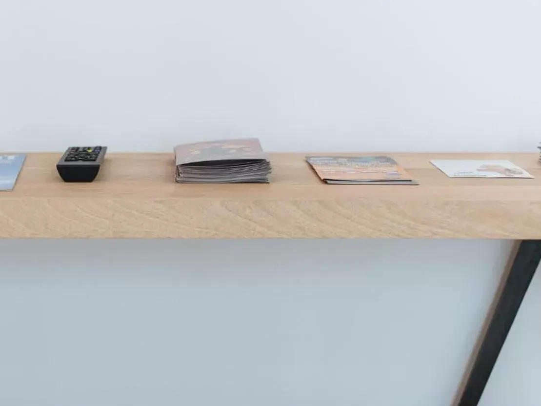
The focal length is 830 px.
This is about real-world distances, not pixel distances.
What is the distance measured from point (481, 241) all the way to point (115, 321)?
0.70 meters

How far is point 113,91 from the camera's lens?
1447mm

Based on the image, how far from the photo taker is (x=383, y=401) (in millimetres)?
1666

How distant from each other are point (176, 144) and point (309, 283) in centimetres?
37

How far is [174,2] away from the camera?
1.43 m

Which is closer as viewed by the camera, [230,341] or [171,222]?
[171,222]

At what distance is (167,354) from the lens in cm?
158

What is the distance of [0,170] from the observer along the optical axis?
126 cm

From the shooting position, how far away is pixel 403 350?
5.40ft

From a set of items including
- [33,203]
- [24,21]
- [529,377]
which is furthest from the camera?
[529,377]

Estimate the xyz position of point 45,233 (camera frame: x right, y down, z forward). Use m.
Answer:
(-0.31, 0.04, 1.13)

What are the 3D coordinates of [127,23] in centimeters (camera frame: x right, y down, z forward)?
(-25, -31, 142)

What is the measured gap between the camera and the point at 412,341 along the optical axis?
1.64 meters

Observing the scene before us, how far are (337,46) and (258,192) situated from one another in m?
0.41

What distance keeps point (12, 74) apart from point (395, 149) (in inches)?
27.3

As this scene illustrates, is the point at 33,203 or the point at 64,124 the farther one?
the point at 64,124

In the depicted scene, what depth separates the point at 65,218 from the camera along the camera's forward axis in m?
1.13

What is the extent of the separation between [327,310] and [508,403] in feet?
1.37

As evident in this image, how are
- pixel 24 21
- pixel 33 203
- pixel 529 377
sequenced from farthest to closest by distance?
pixel 529 377
pixel 24 21
pixel 33 203

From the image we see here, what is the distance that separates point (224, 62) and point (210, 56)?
3 centimetres

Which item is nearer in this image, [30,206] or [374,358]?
[30,206]

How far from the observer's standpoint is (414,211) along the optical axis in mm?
1186

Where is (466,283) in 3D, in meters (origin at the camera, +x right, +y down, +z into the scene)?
(0.36, 0.15, 1.63)
